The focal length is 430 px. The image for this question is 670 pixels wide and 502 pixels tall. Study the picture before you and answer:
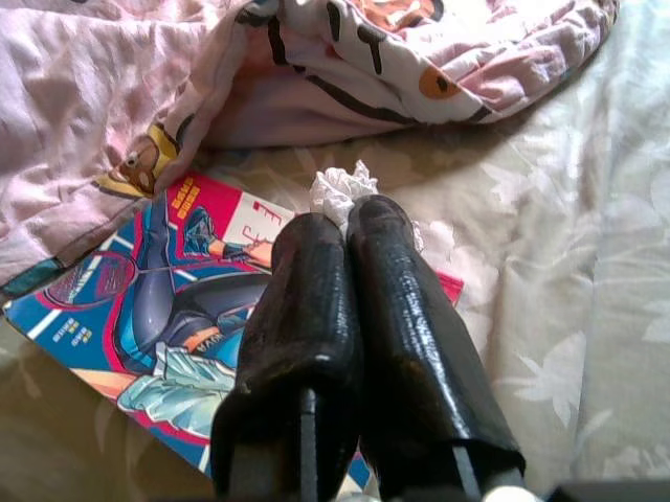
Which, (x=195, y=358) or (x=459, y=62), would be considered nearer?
(x=195, y=358)

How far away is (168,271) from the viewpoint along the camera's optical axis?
0.251 m

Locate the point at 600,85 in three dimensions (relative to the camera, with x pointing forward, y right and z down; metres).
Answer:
(0.354, 0.229, -0.139)

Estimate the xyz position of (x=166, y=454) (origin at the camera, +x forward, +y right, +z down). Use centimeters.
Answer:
(19.6, -7.7, 9.6)

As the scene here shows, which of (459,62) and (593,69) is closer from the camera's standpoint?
(459,62)

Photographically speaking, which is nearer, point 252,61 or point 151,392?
point 151,392

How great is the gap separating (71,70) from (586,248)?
1.253ft

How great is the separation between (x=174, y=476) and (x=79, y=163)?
0.765ft

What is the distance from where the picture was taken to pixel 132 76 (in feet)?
1.066

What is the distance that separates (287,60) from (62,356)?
0.787 ft

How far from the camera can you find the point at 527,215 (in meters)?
0.271

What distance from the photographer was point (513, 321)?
0.220m

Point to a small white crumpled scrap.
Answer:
(341, 188)

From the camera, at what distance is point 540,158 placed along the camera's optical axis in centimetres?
30.6

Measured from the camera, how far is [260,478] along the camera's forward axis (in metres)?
0.062

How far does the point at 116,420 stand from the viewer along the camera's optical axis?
0.677 feet

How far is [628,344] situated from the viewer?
0.706 feet

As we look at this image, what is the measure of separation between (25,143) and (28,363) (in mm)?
168
